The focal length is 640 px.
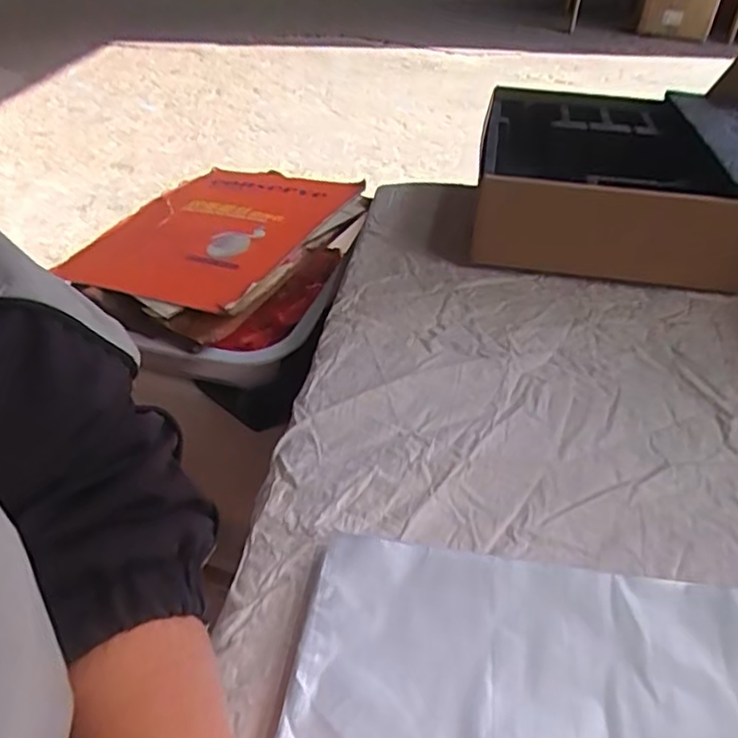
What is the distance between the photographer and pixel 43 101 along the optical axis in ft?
8.036

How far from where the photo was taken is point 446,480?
16.32 inches

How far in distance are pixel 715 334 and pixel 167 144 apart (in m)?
2.105

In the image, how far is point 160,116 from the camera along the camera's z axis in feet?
7.790

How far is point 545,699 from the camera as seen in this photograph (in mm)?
310

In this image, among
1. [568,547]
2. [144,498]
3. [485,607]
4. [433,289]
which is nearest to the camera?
[144,498]

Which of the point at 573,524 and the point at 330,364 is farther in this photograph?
the point at 330,364

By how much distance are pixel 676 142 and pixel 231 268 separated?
541 mm

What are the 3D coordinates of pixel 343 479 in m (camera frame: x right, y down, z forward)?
(-0.017, 0.073, 0.419)

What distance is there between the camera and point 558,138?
767mm

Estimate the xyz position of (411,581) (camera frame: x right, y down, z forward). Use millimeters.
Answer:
(23, 117, 351)

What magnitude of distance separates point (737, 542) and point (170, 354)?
507 millimetres

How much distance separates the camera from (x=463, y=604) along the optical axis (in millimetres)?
342

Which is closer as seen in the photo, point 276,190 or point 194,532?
point 194,532

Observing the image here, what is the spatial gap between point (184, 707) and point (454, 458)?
236mm

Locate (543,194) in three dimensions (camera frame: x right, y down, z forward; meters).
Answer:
(0.154, -0.154, 0.565)

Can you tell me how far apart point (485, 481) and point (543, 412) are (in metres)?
0.085

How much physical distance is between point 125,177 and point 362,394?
1.832 m

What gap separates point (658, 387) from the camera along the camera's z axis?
1.600 ft

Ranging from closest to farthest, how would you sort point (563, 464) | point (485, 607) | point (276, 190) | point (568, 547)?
point (485, 607)
point (568, 547)
point (563, 464)
point (276, 190)

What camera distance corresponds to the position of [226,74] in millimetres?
2651

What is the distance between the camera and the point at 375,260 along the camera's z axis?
644mm
